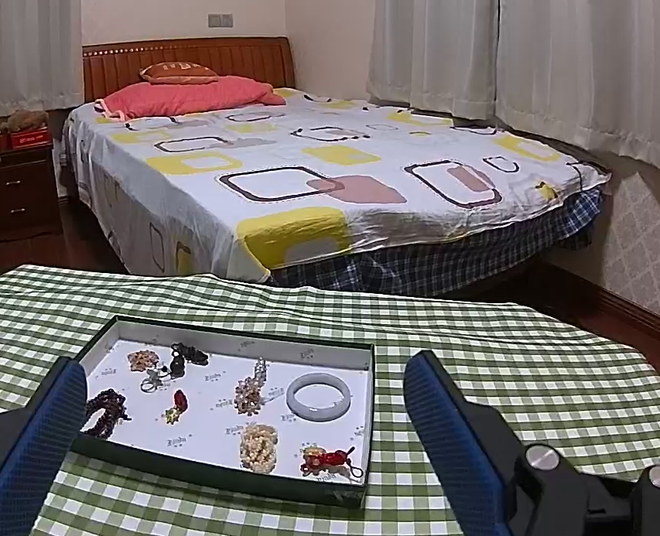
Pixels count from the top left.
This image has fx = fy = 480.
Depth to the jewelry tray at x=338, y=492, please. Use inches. 14.2 in.
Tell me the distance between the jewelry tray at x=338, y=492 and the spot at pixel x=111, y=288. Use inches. 21.4 in.
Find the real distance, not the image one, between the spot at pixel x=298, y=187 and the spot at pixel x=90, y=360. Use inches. 23.2 in.
